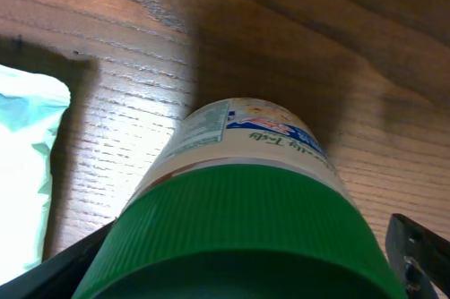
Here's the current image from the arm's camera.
* **viewer distance to the green Knorr lid:** 5.1cm.
* **the green Knorr lid lateral offset:** Left 0.4cm.
